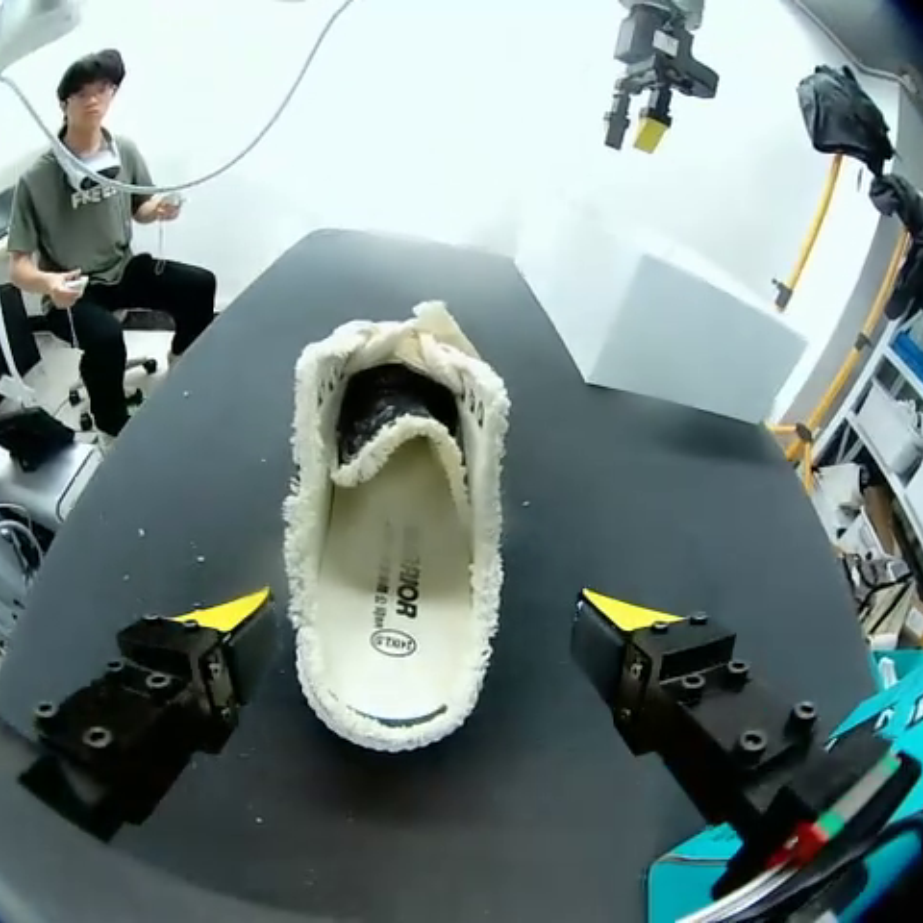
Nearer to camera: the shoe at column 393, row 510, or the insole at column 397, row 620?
the insole

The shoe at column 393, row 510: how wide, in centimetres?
7.5 cm

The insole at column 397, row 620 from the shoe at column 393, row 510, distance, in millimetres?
58 mm

